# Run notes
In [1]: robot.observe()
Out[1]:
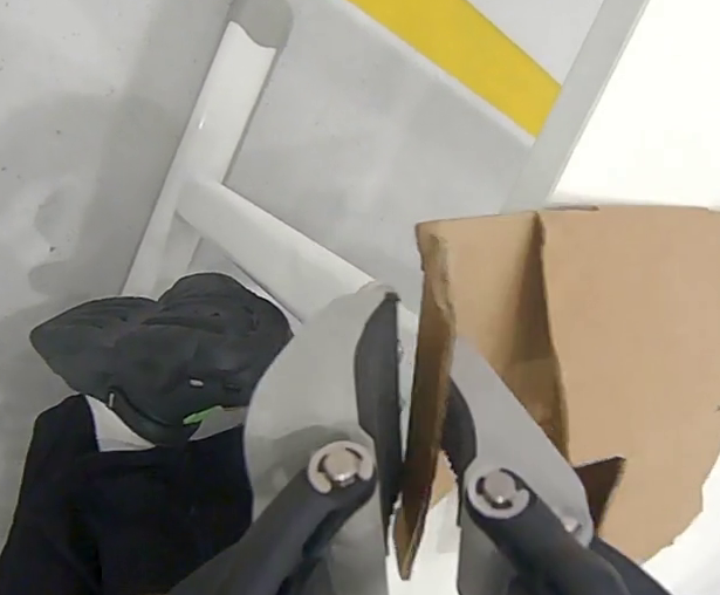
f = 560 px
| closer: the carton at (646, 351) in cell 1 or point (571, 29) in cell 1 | carton at (646, 351) in cell 1 |
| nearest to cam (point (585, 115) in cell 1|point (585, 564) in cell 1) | point (585, 564) in cell 1 |
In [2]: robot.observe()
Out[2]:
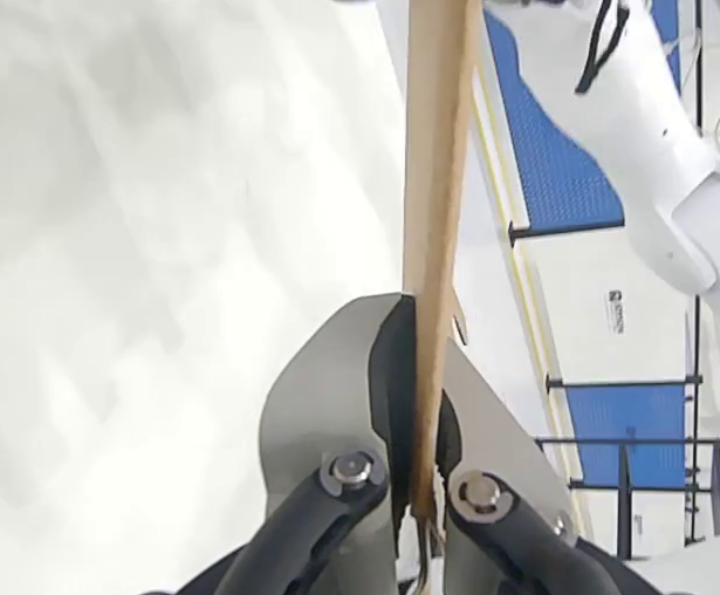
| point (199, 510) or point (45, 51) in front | point (45, 51) |
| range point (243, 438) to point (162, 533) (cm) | 8.9 |
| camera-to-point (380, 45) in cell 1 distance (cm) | 77.9 |
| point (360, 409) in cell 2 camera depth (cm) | 10.1 |
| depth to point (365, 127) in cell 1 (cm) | 81.0 |
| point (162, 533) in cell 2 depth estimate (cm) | 32.1 |
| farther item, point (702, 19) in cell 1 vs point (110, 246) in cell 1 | point (110, 246) in cell 1 |
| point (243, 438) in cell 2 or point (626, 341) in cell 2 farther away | point (626, 341) in cell 2 |
